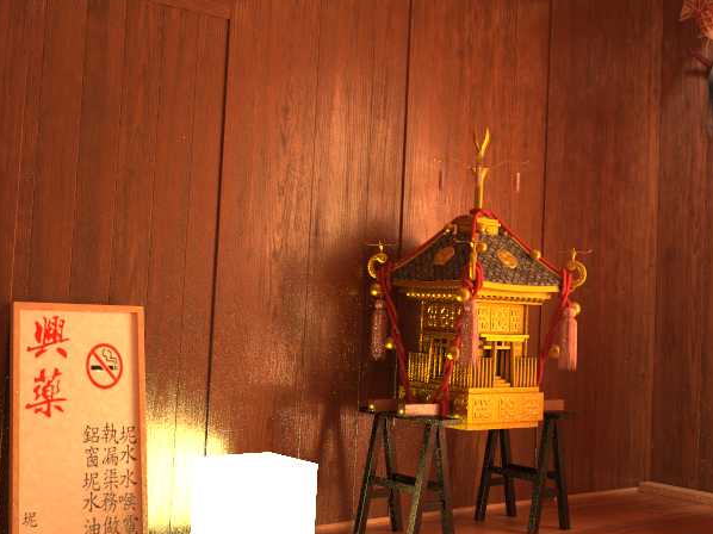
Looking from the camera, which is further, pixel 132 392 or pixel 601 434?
pixel 601 434

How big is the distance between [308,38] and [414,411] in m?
1.41

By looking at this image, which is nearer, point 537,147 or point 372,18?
point 372,18

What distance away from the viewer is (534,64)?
180 inches

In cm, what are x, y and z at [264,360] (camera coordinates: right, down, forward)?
(-32, 33, 375)

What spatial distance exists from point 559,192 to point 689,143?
0.80m

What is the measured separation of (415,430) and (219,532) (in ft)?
3.69

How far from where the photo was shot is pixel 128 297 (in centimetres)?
344

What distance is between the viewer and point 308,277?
3.86 m

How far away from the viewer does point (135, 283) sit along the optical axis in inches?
136

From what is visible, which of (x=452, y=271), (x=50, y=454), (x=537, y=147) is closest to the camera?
(x=50, y=454)

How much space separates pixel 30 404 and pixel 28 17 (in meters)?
1.17

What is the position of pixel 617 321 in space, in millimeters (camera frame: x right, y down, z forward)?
(1226, 255, 4909)

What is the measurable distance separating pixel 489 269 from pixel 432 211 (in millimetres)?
602

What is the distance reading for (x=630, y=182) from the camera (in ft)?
16.3

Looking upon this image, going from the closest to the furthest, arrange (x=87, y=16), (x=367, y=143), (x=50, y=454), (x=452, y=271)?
(x=50, y=454), (x=87, y=16), (x=452, y=271), (x=367, y=143)

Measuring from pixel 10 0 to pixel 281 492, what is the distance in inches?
67.0

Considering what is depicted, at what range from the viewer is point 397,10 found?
13.5 feet

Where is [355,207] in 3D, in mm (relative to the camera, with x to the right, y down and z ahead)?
(-1, -224, 3994)

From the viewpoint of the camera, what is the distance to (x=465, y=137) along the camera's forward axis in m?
4.33

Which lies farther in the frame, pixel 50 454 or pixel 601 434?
pixel 601 434

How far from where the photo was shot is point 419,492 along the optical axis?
11.7 feet

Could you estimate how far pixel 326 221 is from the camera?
3.91 meters
